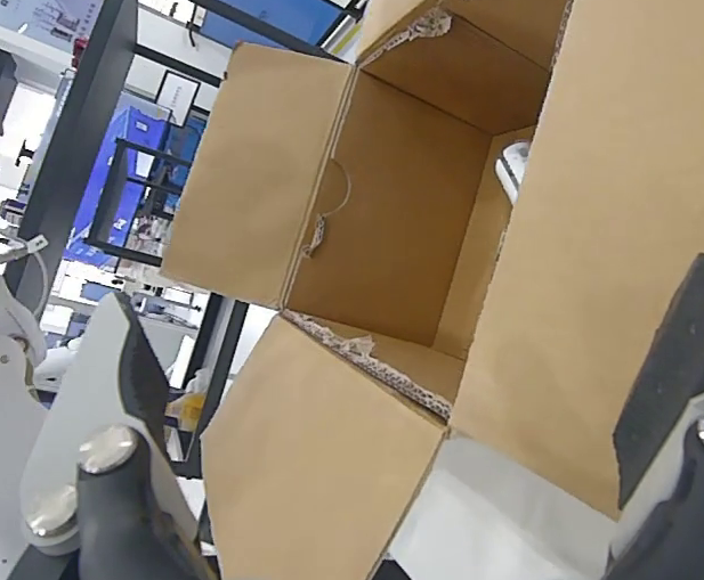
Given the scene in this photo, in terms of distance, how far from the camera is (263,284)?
0.485 meters

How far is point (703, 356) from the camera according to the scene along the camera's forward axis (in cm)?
7.9

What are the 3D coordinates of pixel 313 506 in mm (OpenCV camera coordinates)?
(-16, 99, 266)

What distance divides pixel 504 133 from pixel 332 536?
15.86 inches

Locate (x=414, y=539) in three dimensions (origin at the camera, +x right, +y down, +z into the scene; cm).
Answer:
(5.4, 21.1, 48.1)

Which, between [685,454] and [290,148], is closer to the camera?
[685,454]

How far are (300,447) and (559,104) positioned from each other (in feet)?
0.707

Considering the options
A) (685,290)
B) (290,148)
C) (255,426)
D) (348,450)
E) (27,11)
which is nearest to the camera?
(685,290)

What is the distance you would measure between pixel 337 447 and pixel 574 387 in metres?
0.135

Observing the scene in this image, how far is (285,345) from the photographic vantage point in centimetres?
41.2

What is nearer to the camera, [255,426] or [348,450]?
[348,450]

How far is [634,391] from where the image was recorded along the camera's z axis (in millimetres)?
99

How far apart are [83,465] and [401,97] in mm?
468

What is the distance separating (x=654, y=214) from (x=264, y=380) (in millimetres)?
310

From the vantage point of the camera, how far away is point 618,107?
0.570 feet

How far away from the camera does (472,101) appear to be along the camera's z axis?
474mm

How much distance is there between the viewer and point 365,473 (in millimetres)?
242

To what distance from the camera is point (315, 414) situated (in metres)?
0.312

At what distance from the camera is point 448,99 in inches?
19.06

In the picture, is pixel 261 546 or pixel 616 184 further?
pixel 261 546

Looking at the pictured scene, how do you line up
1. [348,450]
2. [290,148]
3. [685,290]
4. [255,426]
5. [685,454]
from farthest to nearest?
[290,148]
[255,426]
[348,450]
[685,290]
[685,454]

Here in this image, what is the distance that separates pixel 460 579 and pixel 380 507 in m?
0.241

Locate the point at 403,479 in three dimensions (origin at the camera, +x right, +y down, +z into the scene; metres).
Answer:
(0.020, 0.073, 0.218)
